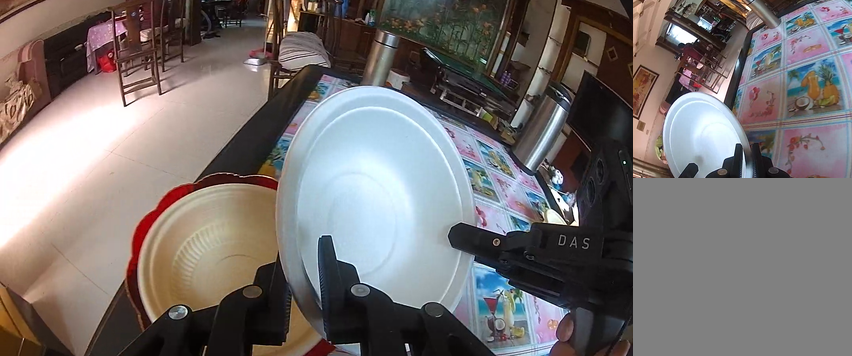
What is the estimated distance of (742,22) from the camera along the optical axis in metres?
1.543

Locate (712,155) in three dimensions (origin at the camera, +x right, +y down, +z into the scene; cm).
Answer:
(-5.1, 10.7, 18.2)

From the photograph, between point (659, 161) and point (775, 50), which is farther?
point (659, 161)

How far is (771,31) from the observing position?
498mm

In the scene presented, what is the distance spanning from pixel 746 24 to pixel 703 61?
1801 millimetres

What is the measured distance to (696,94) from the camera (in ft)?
0.477

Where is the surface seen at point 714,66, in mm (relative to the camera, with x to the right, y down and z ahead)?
(-760, -643, 3379)

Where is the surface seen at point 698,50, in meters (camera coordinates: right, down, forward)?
(-1.084, -1.008, 2.935)

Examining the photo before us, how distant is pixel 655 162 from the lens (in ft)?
9.572

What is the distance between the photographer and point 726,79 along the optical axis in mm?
2547

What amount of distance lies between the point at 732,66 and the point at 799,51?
2.443 m

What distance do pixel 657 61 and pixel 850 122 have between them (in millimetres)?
5440

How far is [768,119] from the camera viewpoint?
0.272 m

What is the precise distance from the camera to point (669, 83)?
418.8cm

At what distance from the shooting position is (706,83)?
3.501 metres

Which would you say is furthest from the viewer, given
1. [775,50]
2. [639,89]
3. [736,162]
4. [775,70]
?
[639,89]

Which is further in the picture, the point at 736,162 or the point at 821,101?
the point at 821,101

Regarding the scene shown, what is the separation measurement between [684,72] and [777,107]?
2.604m

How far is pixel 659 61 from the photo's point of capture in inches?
163.76

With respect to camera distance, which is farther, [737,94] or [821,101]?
[737,94]

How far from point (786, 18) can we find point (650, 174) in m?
3.917

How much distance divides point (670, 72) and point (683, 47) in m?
2.074

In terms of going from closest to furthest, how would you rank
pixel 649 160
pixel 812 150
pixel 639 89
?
pixel 812 150 → pixel 649 160 → pixel 639 89
